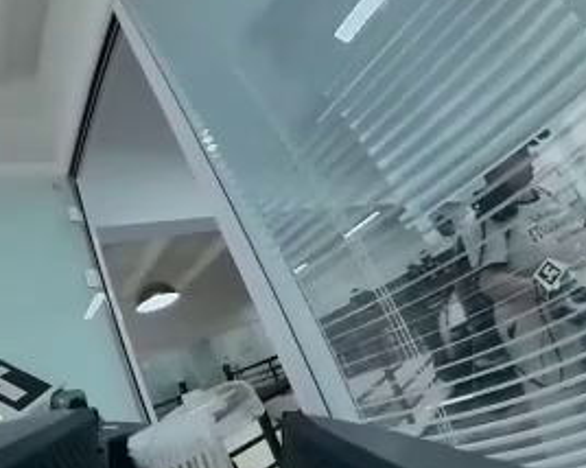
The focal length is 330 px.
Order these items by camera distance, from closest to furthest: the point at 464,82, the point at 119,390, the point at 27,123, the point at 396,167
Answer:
the point at 464,82 → the point at 396,167 → the point at 119,390 → the point at 27,123

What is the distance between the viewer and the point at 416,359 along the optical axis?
452 mm

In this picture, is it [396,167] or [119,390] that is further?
[119,390]

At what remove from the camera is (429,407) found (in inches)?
17.28

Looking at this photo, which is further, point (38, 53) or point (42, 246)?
point (38, 53)

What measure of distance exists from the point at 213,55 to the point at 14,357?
119.0 cm

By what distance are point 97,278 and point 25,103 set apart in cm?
126.7

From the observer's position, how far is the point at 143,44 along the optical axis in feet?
2.552

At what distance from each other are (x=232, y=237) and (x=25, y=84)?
2.096 m

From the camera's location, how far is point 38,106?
61.01 inches

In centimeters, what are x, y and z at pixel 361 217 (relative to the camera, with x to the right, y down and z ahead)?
(9.9, -2.4, 49.1)

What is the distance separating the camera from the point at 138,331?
3.505m

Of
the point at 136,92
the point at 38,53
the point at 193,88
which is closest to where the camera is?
the point at 193,88

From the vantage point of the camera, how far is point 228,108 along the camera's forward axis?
62.7cm

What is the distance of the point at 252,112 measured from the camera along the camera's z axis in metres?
0.592

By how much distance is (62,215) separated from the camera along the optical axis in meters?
1.280

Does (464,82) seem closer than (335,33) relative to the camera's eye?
Yes

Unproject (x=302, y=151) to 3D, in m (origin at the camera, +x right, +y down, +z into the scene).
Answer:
(0.018, -0.131, 0.538)

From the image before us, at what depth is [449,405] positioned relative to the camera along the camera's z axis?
0.422 meters

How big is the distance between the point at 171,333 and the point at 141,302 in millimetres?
680

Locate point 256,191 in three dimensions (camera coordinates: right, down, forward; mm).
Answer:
(-64, -79, 606)

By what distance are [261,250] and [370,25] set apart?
395mm

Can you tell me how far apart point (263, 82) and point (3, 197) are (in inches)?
52.69
